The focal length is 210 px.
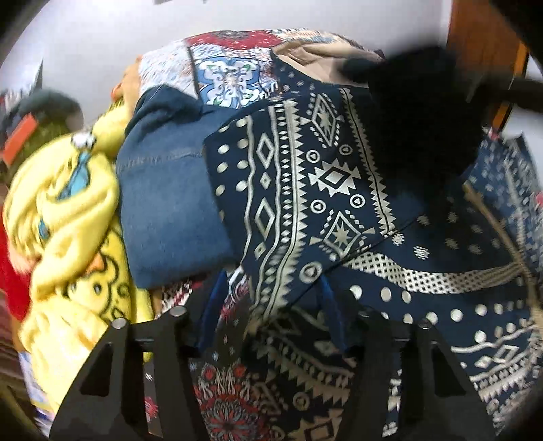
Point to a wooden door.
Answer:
[482,37]

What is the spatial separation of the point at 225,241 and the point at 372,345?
0.130 metres

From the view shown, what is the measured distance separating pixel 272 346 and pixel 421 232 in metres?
0.127

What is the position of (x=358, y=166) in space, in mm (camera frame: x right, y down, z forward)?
(66, -40, 146)

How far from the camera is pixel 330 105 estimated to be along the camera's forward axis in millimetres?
155

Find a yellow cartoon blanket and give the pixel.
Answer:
(64, 217)

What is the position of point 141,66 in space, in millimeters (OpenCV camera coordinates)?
(-242, -282, 250)

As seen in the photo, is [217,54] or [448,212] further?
[217,54]

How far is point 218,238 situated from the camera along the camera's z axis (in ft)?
0.528

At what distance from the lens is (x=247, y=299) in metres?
0.139

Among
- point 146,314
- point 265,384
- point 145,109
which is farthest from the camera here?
point 145,109

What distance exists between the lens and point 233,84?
0.319 m

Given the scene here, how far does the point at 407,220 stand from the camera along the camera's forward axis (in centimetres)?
12.7

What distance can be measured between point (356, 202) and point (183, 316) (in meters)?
0.126

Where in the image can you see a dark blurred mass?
(417,112)

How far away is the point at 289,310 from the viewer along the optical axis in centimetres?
11.2

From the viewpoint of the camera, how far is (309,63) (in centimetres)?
27.9

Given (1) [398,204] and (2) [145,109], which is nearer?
(1) [398,204]

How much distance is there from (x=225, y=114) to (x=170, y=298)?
0.272 m

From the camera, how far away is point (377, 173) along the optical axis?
14.4 cm
